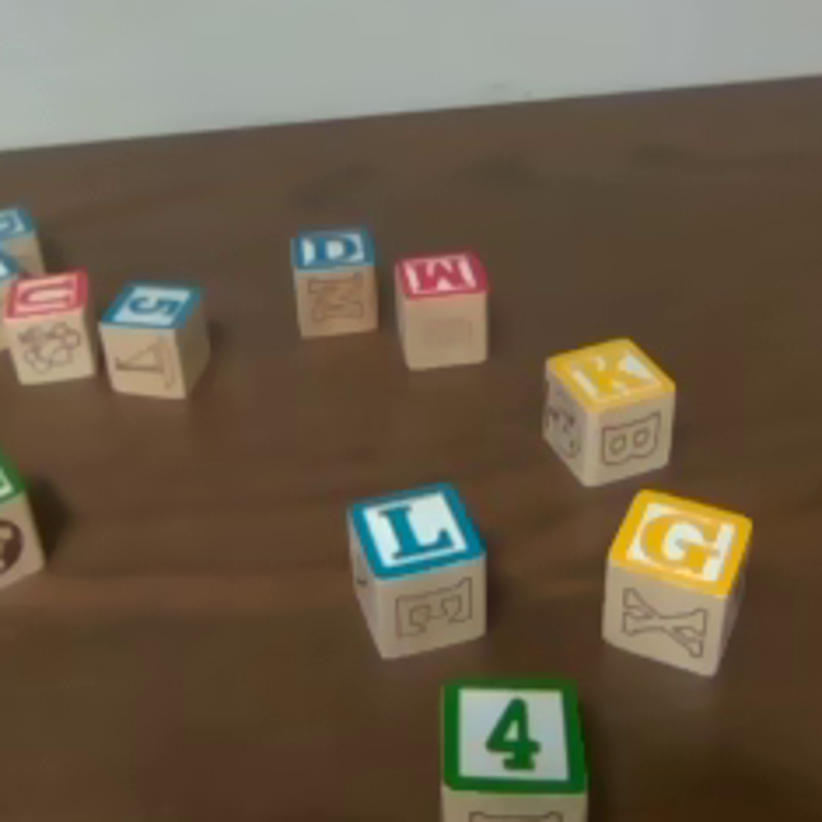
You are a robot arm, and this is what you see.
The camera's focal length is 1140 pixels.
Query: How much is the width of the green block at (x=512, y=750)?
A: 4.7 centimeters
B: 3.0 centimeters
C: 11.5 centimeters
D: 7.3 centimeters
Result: B
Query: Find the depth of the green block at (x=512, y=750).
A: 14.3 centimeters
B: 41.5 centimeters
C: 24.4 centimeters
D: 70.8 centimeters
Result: C
